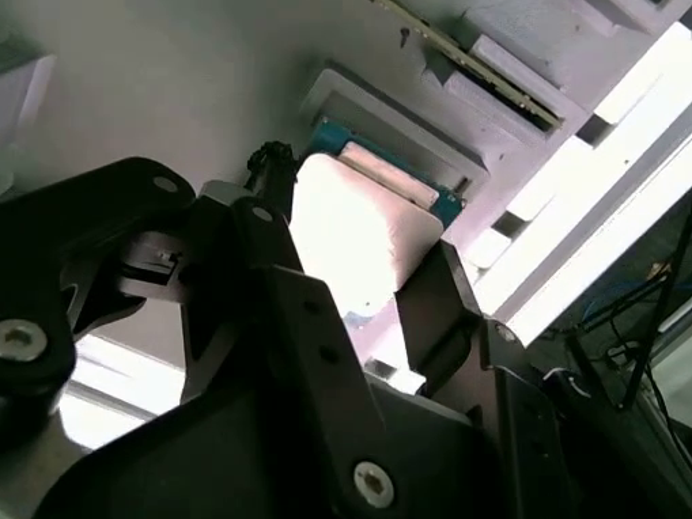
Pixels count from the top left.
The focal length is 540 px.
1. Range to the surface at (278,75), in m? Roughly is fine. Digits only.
0.15
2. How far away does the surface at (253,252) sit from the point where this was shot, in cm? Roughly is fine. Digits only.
10
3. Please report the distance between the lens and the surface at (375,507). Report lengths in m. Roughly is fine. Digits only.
0.06
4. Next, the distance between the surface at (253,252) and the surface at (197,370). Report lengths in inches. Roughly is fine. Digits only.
1
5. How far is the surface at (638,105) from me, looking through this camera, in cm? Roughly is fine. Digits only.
17
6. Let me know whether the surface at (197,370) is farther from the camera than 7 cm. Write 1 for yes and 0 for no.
1
